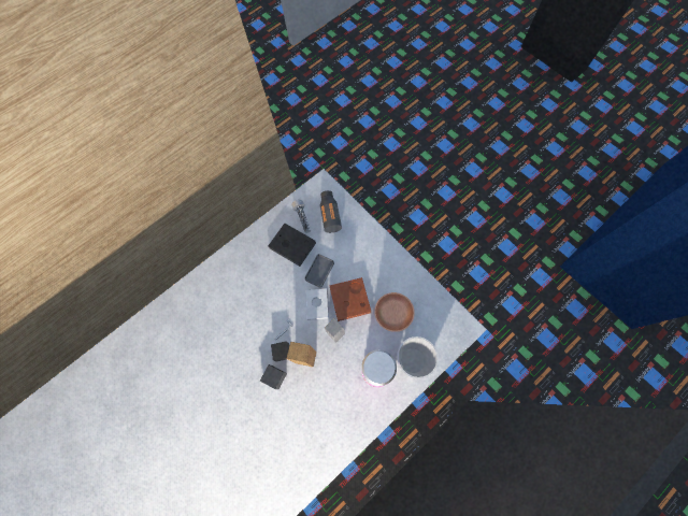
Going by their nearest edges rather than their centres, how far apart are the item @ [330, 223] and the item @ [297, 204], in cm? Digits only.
3.2
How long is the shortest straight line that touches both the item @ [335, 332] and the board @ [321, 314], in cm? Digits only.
2.4
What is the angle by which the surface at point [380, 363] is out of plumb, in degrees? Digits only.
90
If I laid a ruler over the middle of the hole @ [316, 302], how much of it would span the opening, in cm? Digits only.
2.4
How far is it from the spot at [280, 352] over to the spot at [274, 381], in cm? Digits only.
6.0
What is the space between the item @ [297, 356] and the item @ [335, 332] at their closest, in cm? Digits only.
4.3
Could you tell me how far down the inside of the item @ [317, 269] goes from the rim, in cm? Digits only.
0.9
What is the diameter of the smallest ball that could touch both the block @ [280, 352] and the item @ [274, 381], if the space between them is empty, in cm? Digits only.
1.1
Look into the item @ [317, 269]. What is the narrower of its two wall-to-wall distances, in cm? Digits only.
4.2
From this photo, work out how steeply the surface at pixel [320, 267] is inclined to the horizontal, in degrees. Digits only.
0
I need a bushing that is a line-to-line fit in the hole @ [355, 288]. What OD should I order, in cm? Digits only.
2.8
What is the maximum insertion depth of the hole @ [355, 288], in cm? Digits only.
0.4
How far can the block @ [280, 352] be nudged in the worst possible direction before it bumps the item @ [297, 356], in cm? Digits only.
1.3
